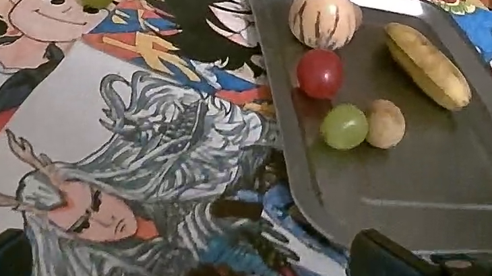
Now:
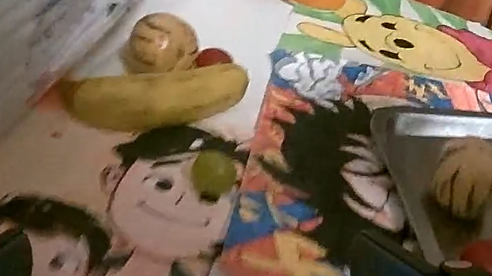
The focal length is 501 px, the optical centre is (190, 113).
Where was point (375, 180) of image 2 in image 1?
[239, 15]
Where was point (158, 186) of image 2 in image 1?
[52, 1]
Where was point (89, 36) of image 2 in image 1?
out of view
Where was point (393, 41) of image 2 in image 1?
out of view
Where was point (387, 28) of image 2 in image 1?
out of view
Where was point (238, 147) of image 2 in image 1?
out of view
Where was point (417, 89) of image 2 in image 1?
out of view
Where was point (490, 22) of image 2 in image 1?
out of view
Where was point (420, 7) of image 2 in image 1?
out of view
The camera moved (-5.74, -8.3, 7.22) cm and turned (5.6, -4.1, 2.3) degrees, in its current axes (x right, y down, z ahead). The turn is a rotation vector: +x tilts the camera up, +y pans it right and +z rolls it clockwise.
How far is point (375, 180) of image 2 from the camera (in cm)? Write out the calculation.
Match in image 1: (239, 15)
Lens distortion: too large to triangulate
Estimated depth ~ 30.6 cm
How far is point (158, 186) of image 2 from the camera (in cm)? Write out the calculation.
Match in image 1: (52, 1)
Lens distortion: too large to triangulate
Estimated depth ~ 28.1 cm
